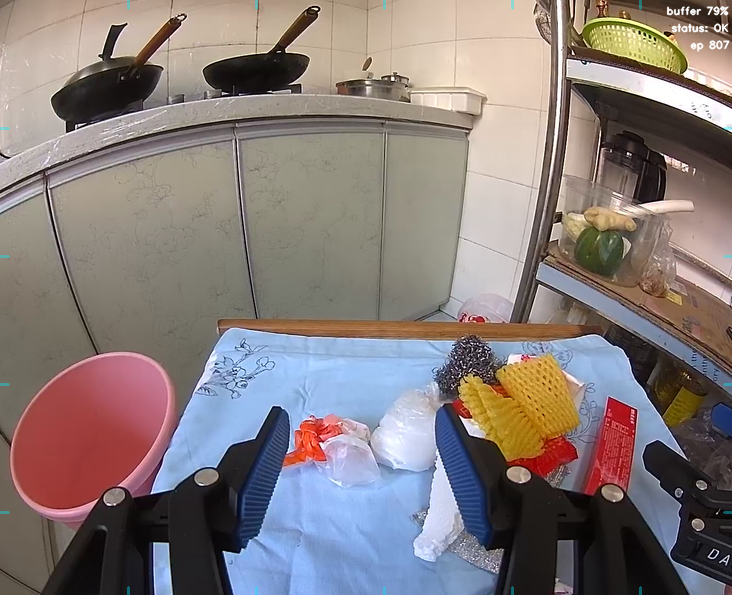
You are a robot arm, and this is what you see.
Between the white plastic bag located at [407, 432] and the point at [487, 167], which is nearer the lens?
the white plastic bag located at [407, 432]

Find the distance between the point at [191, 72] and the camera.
84.0 cm, roughly.

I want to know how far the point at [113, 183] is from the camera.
Looks like 45.7 cm.

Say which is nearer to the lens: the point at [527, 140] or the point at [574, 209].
The point at [574, 209] is closer.

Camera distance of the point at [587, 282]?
It's roughly 48.7 cm from the lens.

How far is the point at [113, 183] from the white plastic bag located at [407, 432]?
My estimate is 63.1 cm.

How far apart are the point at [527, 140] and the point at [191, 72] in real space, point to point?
Straight line: 112.5 cm.

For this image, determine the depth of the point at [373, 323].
Estimated at 39.3 cm.

